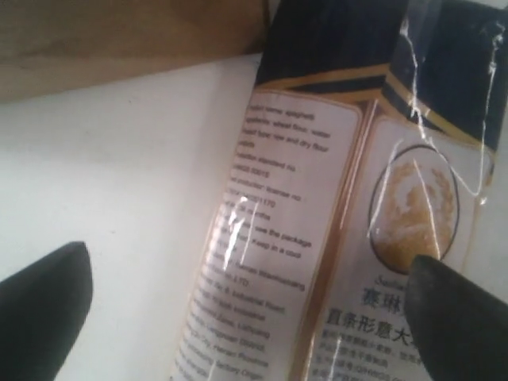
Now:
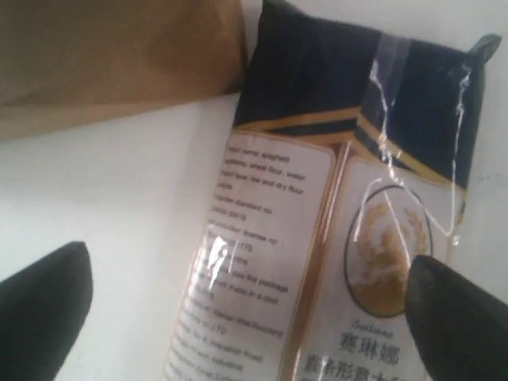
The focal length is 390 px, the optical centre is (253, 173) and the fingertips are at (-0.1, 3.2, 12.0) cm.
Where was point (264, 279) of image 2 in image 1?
[287, 233]
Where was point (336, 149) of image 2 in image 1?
[363, 107]
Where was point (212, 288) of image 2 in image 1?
[234, 242]
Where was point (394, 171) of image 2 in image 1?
[423, 131]
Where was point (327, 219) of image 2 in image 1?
[352, 177]
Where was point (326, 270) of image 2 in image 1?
[350, 227]
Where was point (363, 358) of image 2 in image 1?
[385, 313]
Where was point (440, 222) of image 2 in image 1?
[468, 183]
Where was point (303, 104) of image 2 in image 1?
[329, 60]
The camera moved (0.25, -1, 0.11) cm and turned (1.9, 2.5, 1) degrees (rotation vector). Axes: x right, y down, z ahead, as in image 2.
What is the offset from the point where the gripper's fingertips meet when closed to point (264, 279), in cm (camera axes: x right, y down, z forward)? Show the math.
Match in image 1: (287, 233)
Lens distortion: small
Without the rotation = (287, 233) rotated by (-1.9, -2.5, -1) degrees = (271, 246)
Parallax in y = 246 - 279 = -33 px
Pixels from centre = 246 - 173 = 73 px
Depth = (focal length * move down - pixels from centre * move ahead) / parallax = (390 * (-1) - 73 * 0.11) / (-33) = (-390 - 8.03) / (-33) = -398.03 / (-33) = 12.1 cm
Right of the camera = (x - centre x) * depth / focal length = (264 - 253) * 12.1 / 390 = 0.3 cm
Down from the camera = (y - centre y) * depth / focal length = (279 - 173) * 12.1 / 390 = 3.3 cm
Offset = (right, down, depth) - fingertips = (0.3, 3.3, 12.1) - (-0.1, 3.2, 12.0) = (0.4, 0.1, 0.1) cm
Between the fingers? yes
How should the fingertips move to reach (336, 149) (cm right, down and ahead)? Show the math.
Match in image 1: (363, 107)
Lens distortion: small
Without the rotation = (363, 107) rotated by (-1.9, -2.5, -1) degrees = (343, 119)
Parallax in y = 119 - 149 = -30 px
Pixels from centre = 119 - 173 = -54 px
Depth = (focal length * move down - pixels from centre * move ahead) / parallax = (390 * (-1) - (-54) * 0.11) / (-30) = (-390 - (-5.94)) / (-30) = -384.06 / (-30) = 12.8 cm
Right of the camera = (x - centre x) * depth / focal length = (336 - 253) * 12.8 / 390 = 2.7 cm
Down from the camera = (y - centre y) * depth / focal length = (149 - 173) * 12.8 / 390 = -0.8 cm
Offset = (right, down, depth) - fingertips = (2.7, -0.8, 12.8) - (-0.1, 3.2, 12.0) = (2.8, -4.0, 0.8) cm
Between the fingers? no
